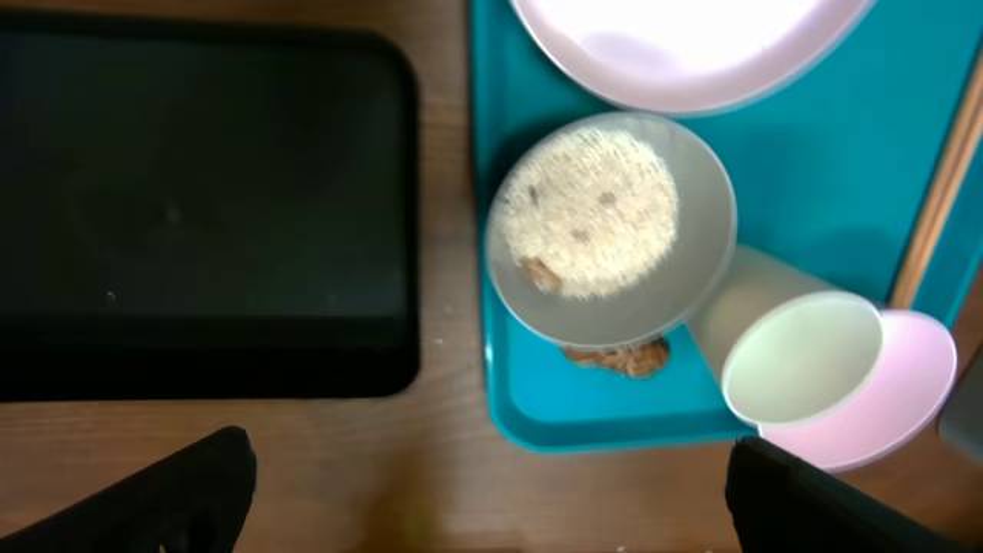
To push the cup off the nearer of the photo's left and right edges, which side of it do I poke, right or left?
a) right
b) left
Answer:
b)
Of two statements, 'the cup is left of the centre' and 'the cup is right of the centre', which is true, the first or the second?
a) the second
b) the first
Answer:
a)
